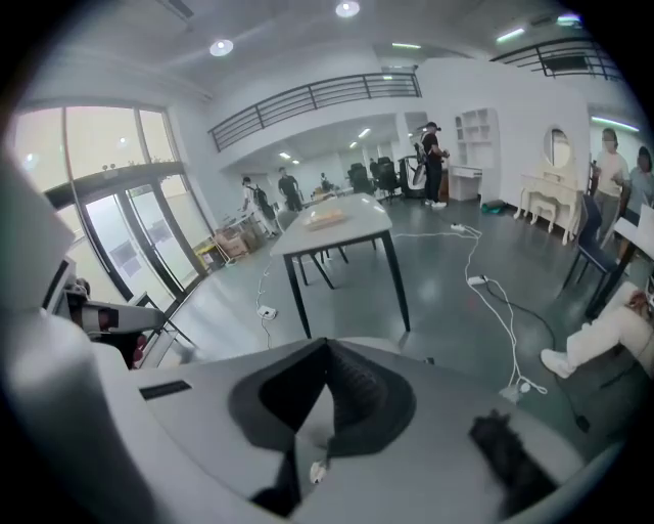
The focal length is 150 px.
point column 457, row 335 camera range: 0.76 meters
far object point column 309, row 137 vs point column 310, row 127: Point column 309, row 137
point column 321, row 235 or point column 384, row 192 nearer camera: Point column 321, row 235
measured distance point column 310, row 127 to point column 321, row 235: 4.30 meters
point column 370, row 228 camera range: 0.66 meters
